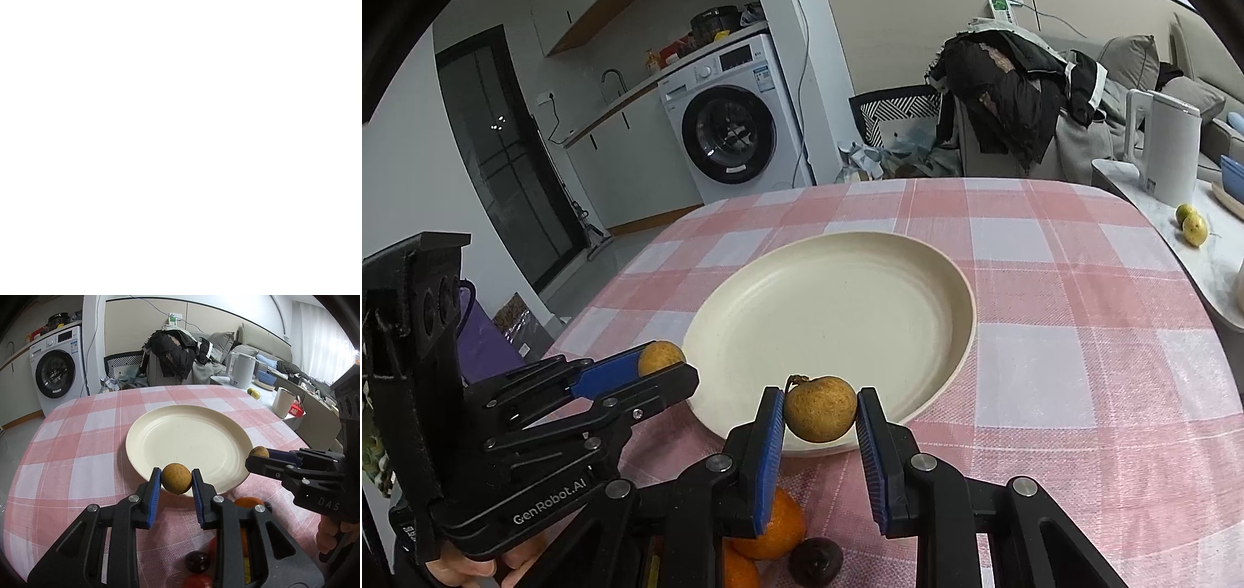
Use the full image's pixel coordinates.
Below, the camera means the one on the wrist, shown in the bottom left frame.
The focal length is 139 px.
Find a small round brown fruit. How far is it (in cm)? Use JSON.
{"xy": [176, 478], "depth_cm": 10.6}
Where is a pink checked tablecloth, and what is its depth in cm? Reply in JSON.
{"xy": [74, 453], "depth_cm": 19.4}
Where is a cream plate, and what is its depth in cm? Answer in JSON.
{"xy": [157, 421], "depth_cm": 25.5}
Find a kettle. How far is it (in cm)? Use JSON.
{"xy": [241, 369], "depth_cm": 70.6}
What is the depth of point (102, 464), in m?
0.19
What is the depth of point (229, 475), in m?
0.18
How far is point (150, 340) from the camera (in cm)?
93.4
